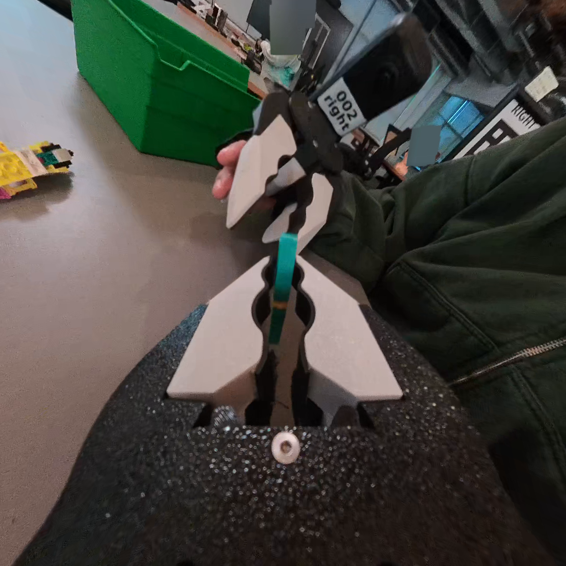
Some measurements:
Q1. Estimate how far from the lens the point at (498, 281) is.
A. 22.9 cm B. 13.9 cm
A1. A

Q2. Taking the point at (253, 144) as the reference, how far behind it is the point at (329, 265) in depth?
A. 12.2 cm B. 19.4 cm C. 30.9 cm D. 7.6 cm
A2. B

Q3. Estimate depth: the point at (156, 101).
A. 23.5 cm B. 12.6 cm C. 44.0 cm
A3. A

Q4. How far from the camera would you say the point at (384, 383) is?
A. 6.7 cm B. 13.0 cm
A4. A

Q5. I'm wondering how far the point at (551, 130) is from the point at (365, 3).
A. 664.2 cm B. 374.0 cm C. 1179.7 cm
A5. A

